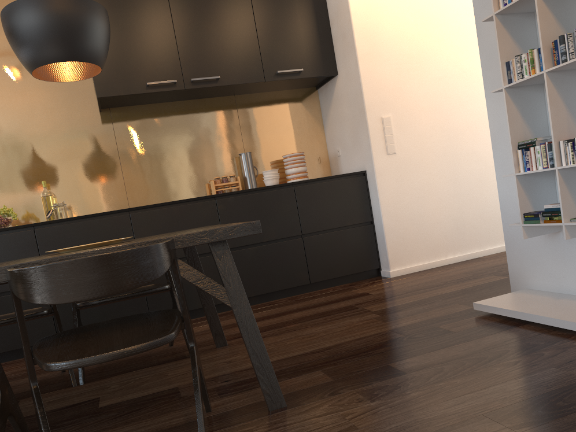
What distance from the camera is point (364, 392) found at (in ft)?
5.94

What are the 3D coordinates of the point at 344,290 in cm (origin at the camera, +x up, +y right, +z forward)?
(-57, 44, 389)

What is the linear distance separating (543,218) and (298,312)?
1.66 metres

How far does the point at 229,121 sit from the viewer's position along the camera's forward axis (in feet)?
15.1

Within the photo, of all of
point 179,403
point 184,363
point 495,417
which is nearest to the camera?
point 495,417

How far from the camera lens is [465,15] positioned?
441 centimetres

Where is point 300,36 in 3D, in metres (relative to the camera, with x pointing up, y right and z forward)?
(1.48, 0.10, 4.34)

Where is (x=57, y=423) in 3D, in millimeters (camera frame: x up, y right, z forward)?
(-845, -940, 2025)

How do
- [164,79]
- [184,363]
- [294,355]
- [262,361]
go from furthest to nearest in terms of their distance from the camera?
1. [164,79]
2. [184,363]
3. [294,355]
4. [262,361]

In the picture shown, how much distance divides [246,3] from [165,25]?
67 centimetres

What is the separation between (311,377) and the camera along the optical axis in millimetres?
2069

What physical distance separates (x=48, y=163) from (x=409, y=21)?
3115 millimetres

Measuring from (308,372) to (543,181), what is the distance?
1.42 metres

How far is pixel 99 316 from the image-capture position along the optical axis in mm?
3552

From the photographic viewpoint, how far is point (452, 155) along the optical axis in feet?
14.2

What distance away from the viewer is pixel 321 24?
173 inches

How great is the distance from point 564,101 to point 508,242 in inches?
34.9

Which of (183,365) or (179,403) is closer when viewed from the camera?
(179,403)

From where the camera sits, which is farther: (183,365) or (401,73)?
(401,73)

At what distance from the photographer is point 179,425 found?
1.79m

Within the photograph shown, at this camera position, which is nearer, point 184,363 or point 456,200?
point 184,363

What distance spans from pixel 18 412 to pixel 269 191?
8.53ft

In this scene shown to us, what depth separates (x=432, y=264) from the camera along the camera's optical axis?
4.23 m
